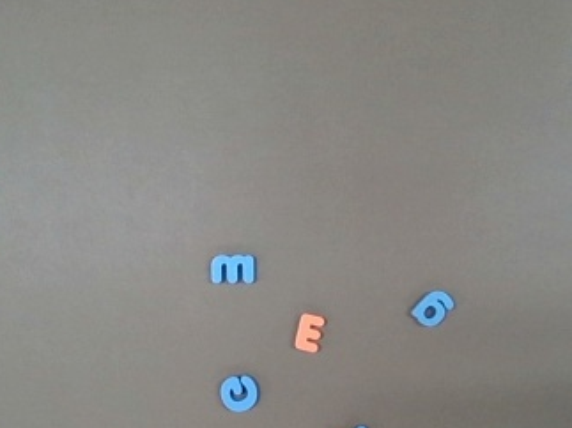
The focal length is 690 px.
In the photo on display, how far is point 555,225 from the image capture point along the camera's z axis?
594 mm

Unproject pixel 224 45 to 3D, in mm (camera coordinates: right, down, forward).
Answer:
(-53, -144, 610)

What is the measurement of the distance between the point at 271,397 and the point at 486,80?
0.332 metres

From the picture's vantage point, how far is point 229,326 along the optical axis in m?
0.597

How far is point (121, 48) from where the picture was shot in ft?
2.007

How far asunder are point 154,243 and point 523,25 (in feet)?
1.211

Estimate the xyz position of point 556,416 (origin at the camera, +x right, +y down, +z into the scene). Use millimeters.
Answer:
(239, 178, 585)

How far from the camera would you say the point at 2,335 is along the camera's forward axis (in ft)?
1.974

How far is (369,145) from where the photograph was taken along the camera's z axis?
602mm

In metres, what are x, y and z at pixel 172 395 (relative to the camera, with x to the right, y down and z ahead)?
(-0.100, 0.161, 0.595)

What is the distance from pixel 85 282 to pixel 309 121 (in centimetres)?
24.0

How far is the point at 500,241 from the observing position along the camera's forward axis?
0.595 m

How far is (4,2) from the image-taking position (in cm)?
61.6

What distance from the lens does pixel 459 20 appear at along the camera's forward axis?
606mm

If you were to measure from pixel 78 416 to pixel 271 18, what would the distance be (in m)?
0.388

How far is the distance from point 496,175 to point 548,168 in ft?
0.147

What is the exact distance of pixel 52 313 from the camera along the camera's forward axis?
0.602m

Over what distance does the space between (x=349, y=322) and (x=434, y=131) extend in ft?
0.594
